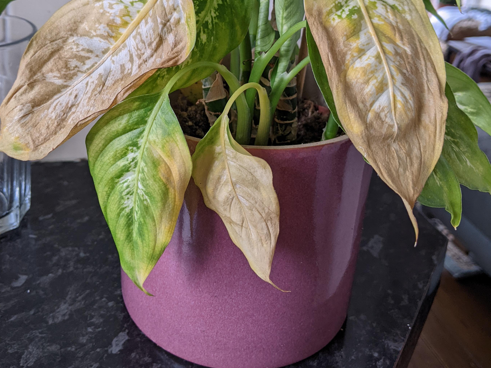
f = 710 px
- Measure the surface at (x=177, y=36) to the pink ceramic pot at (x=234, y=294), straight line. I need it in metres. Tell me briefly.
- Straight line: 0.145 m.
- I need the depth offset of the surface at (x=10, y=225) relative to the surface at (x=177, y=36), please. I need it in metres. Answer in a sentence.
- It's 0.210 m farther away.
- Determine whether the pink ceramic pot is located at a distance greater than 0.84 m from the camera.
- no
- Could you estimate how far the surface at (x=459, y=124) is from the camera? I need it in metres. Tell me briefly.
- Approximately 0.343 m.
